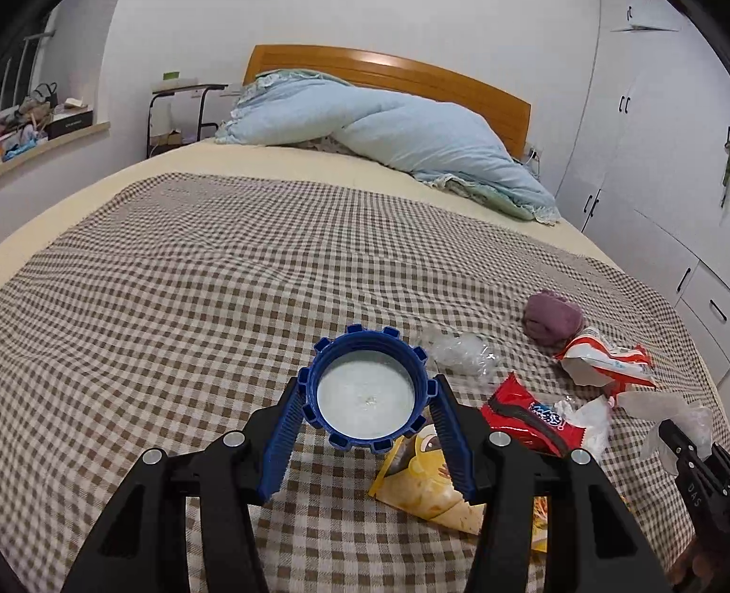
In terms of distance to the camera, between point (556, 234) and point (478, 515) the larger belongs to point (556, 234).
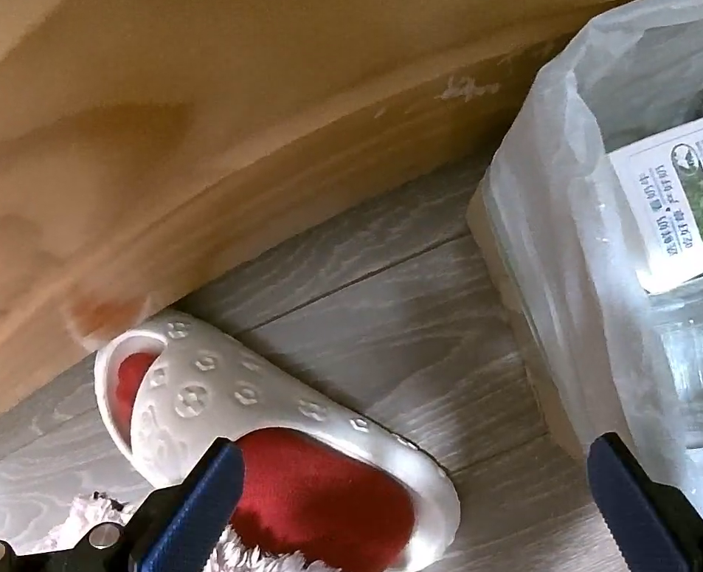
In terms of distance to the camera, between point (656, 2) and point (447, 243) the larger belongs to point (447, 243).
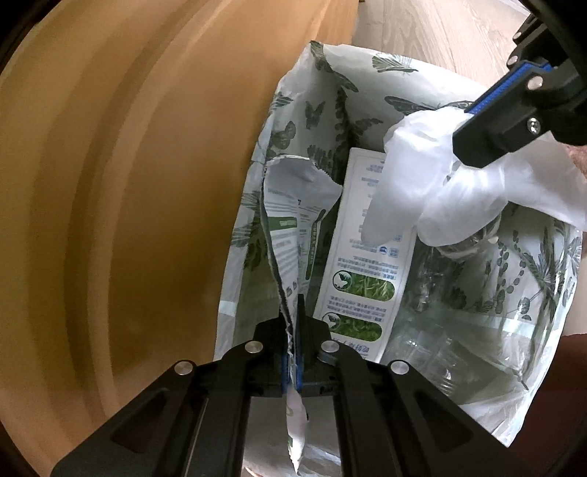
In terms of distance to the camera, between point (251, 190) and point (150, 294) the larger belongs to point (251, 190).
